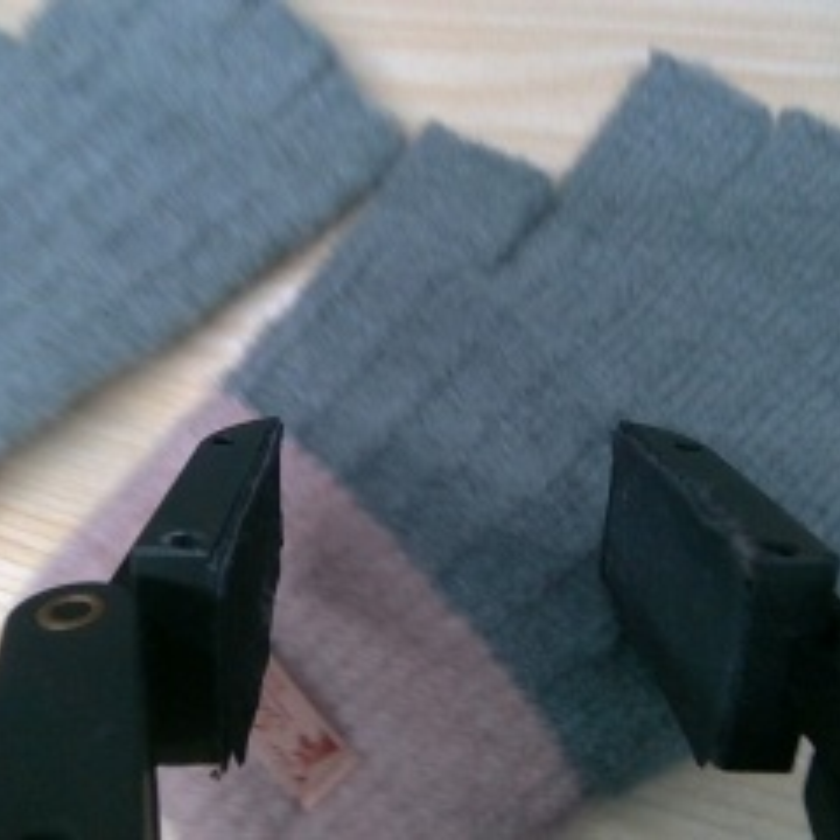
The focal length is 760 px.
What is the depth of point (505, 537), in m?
0.112
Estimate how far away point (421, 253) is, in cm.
13.1
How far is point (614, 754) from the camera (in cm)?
10.1
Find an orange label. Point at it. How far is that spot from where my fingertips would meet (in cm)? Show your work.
Where the fingertips would meet: pixel (430, 464), depth ≈ 11.2 cm
Orange label: pixel (302, 750), depth ≈ 10.5 cm
Ahead = object depth − fingertip depth = 10.5 − 11.2 = -0.7 cm
Right of the fingertips ≈ -1.8 cm
Down from the fingertips ≈ 3.9 cm
Straight-line distance = √(ahead² + right² + down²) = √((-0.7)² + (-1.8)² + 3.9²) = 4.4 cm
